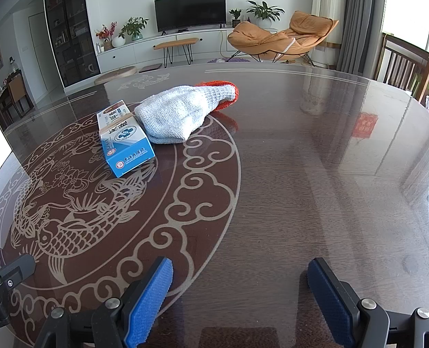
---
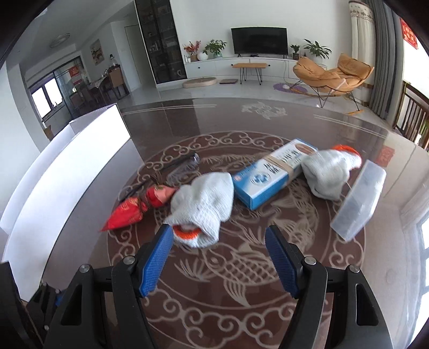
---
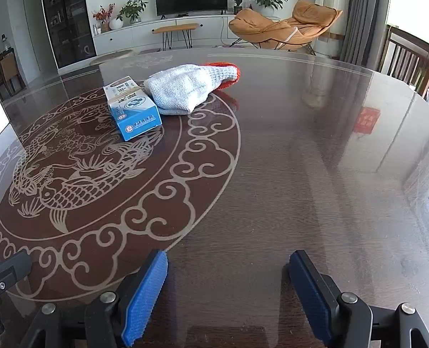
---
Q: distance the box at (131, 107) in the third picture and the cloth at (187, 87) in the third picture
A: 6.0 cm.
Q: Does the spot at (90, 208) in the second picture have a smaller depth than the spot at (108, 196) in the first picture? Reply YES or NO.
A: NO.
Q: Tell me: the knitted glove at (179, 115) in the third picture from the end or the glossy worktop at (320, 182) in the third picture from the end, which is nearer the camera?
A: The glossy worktop.
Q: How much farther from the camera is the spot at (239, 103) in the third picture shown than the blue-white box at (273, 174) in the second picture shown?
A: 6.3 cm.
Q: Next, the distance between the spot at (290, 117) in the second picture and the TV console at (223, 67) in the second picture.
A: 260.5 cm.
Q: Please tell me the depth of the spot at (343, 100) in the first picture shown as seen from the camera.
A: 27.9 cm.
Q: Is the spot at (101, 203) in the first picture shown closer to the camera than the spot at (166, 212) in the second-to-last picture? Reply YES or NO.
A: YES.
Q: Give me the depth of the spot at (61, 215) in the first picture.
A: 15.9 cm.
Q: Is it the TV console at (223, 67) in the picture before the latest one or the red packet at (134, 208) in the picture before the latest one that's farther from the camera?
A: The TV console.
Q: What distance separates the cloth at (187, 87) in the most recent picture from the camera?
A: 21.8 cm.
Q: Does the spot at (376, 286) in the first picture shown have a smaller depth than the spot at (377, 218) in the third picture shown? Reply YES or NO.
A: YES.
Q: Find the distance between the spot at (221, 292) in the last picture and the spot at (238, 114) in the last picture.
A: 18.1 cm.
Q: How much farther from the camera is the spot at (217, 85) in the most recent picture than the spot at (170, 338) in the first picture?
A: 16.4 cm.
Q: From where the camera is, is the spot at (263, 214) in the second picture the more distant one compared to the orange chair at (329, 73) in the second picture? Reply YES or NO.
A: NO.
